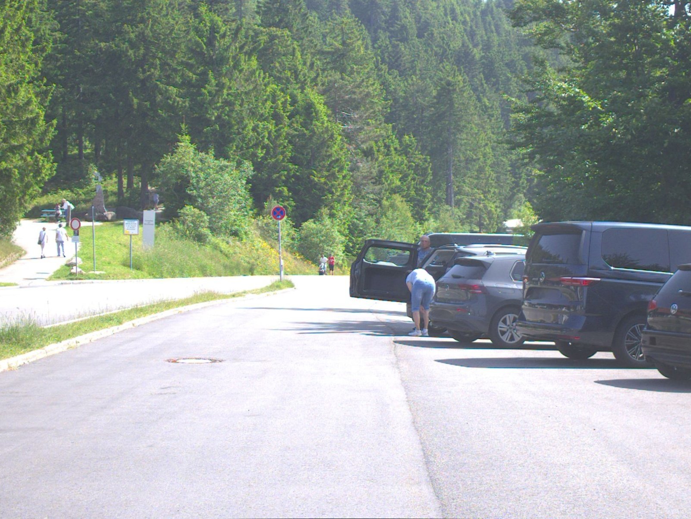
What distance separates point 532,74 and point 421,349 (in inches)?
802

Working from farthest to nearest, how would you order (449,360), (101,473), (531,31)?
1. (531,31)
2. (449,360)
3. (101,473)

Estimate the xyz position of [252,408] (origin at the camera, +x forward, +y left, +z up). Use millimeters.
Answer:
(13571, 853, -1359)

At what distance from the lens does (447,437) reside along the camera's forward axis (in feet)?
38.1

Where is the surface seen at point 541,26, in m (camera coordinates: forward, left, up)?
(39.70, -5.25, 6.21)

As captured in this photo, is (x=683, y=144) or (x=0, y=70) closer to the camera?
(x=683, y=144)

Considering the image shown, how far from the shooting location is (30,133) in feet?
227

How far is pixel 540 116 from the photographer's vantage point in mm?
39951

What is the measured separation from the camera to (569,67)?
37847 millimetres

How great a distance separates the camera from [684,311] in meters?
16.4

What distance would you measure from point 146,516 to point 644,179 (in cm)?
2309

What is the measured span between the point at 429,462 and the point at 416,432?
1.62m

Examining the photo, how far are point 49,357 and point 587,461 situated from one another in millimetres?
10323

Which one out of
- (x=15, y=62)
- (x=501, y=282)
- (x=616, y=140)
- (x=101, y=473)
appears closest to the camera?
(x=101, y=473)

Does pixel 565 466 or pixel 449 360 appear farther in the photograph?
pixel 449 360

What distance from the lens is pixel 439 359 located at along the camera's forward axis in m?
20.0

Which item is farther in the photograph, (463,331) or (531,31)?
(531,31)

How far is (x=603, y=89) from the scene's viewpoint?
31.5 metres

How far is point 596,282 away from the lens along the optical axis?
19.0m

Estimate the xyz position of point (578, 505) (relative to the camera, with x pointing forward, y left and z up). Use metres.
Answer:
(8.61, -1.35, -1.42)

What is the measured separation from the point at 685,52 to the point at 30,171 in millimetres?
43813

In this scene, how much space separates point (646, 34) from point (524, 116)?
34.8ft

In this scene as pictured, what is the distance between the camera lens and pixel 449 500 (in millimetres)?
8636
